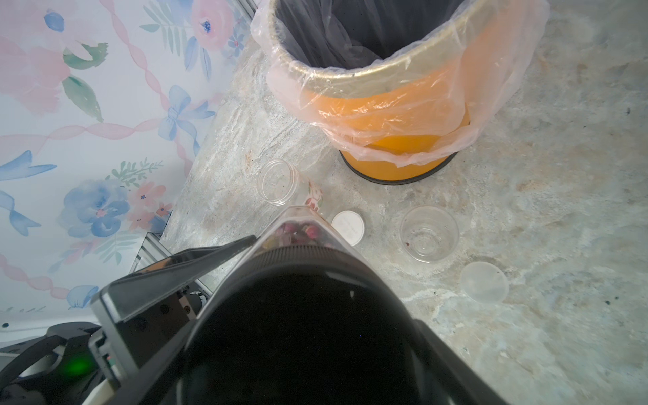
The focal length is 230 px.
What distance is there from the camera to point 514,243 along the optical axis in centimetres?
35.2

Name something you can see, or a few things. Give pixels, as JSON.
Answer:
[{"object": "bin", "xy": [396, 146]}]

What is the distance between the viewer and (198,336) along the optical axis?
0.243 feet

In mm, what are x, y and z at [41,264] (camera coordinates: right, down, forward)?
(-661, 137, 488)

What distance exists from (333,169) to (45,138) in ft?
1.95

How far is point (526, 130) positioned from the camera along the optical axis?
1.239ft

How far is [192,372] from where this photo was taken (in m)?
0.07

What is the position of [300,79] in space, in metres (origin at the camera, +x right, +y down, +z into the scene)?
(-0.024, -0.110, 0.217)

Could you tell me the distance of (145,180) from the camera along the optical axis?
60.3cm

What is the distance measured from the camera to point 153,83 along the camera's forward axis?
549 mm

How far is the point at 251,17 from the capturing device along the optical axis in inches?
27.73

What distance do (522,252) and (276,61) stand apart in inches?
16.06

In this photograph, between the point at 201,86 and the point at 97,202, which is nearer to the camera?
the point at 97,202

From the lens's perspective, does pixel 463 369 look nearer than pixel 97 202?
Yes

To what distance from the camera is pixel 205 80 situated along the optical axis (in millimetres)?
652

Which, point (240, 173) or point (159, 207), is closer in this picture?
point (240, 173)

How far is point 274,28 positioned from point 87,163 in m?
0.56

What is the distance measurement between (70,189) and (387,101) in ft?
2.29
